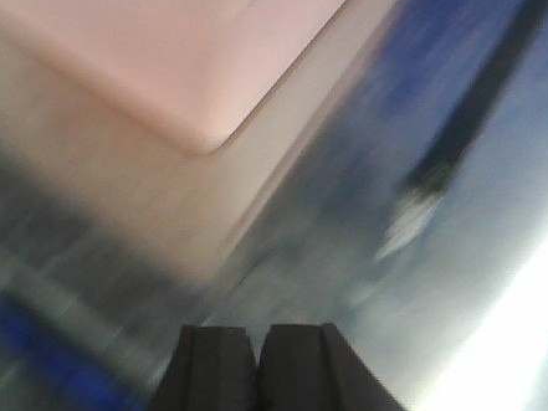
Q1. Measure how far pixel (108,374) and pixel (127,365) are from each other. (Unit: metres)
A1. about 0.007m

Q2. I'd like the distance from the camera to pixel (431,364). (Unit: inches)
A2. about 9.6in

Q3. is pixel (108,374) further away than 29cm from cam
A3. no

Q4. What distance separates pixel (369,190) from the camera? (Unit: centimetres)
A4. about 29.0cm

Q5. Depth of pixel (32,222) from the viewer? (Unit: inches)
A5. about 10.0in

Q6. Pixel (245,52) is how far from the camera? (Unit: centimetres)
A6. about 26.3cm

